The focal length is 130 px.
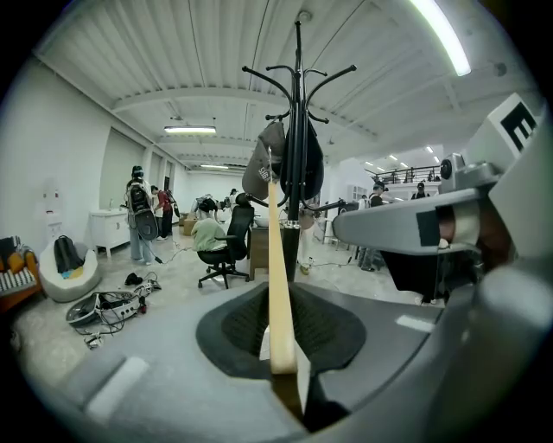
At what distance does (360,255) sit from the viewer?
2.302 m

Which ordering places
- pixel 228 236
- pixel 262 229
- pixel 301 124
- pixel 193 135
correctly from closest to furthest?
pixel 301 124 → pixel 228 236 → pixel 262 229 → pixel 193 135

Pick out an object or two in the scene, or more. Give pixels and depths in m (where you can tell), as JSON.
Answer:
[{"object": "black coat stand", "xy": [298, 129], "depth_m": 0.353}, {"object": "hanger", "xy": [276, 260]}]

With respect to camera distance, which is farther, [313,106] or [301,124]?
[313,106]

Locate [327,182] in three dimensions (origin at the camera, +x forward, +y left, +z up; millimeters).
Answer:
(4202, -1763, 1306)

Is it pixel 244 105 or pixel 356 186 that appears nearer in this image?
pixel 244 105

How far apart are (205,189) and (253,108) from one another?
3.623 m

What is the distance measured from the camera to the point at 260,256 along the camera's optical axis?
5.531ft

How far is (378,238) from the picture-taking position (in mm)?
78

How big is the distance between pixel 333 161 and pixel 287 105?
9.360ft

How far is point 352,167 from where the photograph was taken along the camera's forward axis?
13.389 ft

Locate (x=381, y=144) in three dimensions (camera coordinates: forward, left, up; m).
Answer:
(2.511, -2.670, 1.917)

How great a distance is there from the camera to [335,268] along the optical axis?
2236 millimetres

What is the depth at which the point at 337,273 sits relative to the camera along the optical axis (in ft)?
6.720

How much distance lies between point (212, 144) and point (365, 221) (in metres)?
4.321

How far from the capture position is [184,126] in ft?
6.815

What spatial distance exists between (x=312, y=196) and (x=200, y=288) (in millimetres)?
1716

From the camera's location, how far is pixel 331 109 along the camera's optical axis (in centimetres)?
191.1
